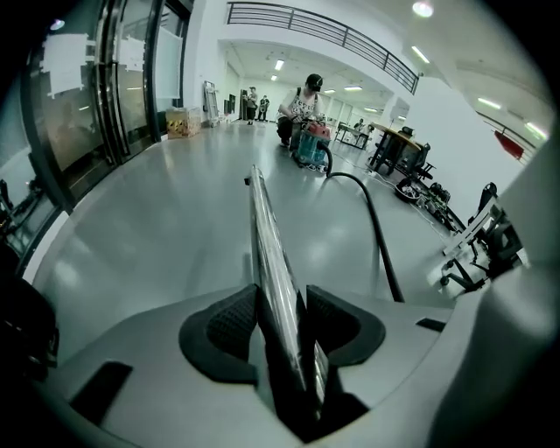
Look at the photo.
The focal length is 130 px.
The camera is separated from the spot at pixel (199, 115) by 190 cm.
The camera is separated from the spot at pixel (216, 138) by 180 cm.
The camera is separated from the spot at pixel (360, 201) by 104 cm.
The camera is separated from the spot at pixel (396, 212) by 109 cm.
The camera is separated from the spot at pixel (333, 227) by 75 cm.
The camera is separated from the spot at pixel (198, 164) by 106 cm.
